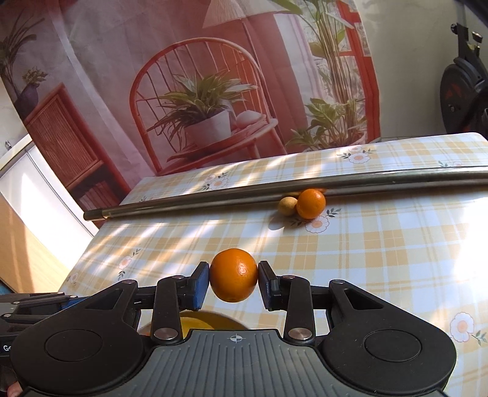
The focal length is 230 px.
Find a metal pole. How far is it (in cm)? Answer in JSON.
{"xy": [274, 190], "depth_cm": 31.0}
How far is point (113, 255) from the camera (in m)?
0.389
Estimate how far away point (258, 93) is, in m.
0.620
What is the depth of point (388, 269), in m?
0.184
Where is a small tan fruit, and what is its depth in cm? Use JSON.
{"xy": [288, 206], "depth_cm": 28.4}
